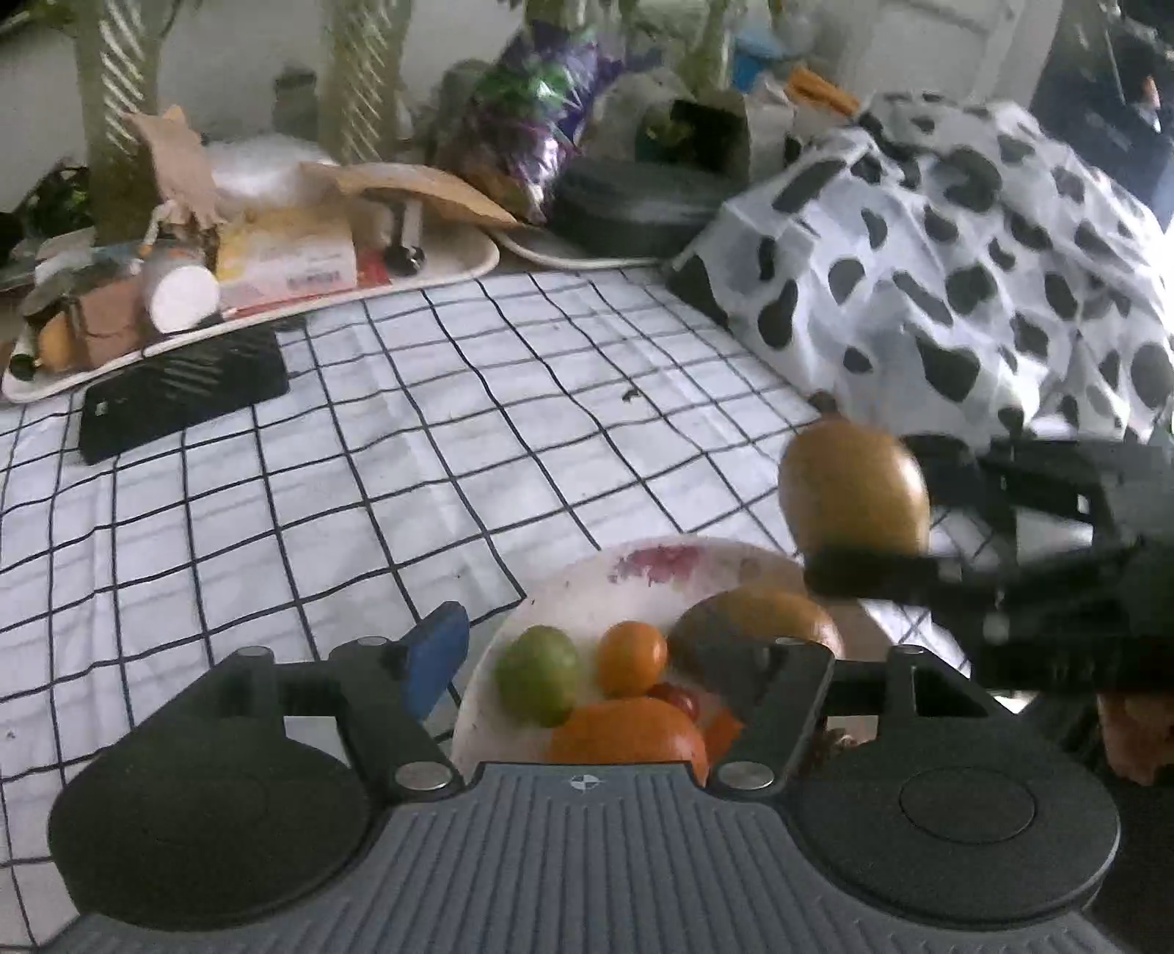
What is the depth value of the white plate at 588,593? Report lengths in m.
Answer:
0.22 m.
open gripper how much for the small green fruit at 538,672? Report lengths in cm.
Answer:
3 cm.
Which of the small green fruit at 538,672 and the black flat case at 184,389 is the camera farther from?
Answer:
The black flat case.
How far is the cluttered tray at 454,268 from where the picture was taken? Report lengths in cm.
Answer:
41 cm.
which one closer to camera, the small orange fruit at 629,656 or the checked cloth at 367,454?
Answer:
The small orange fruit.
